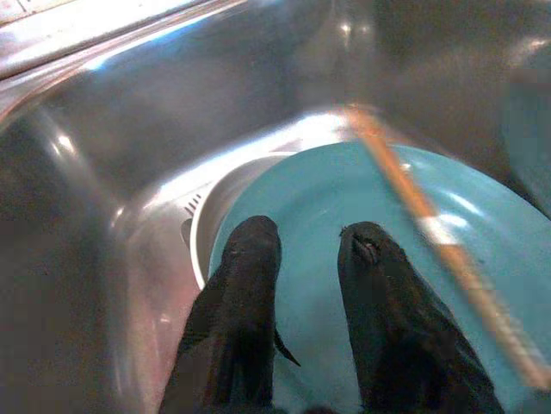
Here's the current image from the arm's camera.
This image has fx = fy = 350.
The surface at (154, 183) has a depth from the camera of 33.3 centimetres.
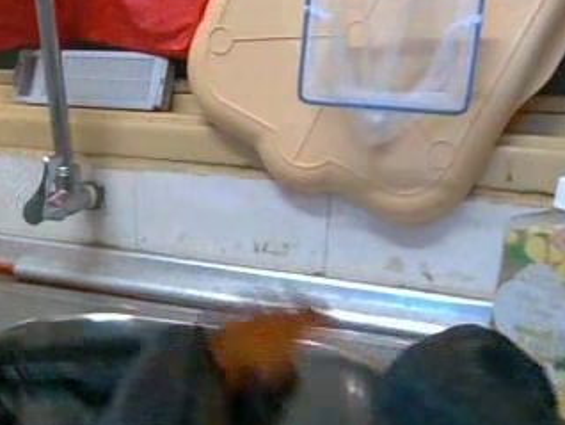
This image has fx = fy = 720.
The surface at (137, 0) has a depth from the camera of 68.3 centimetres.
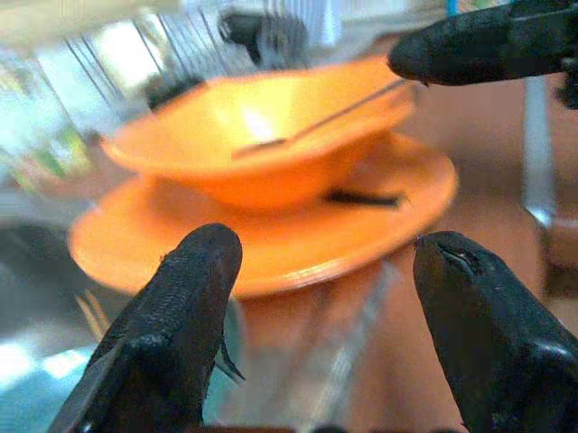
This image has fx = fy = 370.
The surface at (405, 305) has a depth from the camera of 17.0 centimetres.
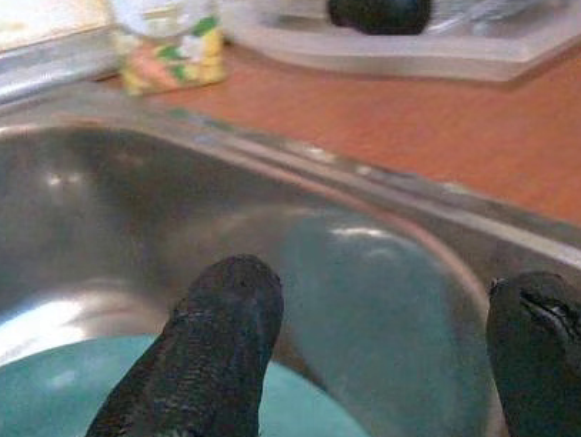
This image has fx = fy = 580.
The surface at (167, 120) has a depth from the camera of 36.3 centimetres.
